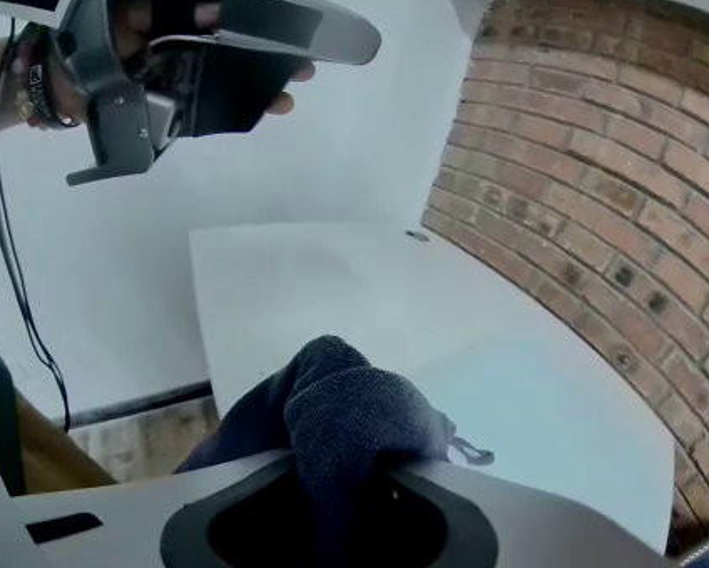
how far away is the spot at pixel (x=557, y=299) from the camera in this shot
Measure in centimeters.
46.2 cm
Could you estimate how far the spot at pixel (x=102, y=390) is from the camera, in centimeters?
58.8 cm
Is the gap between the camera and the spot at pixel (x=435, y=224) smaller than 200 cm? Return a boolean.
true
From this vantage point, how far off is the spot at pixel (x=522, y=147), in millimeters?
488 mm
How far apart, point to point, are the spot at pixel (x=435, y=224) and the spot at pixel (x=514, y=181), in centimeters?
24.2 cm
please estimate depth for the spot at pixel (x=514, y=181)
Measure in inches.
20.4 in
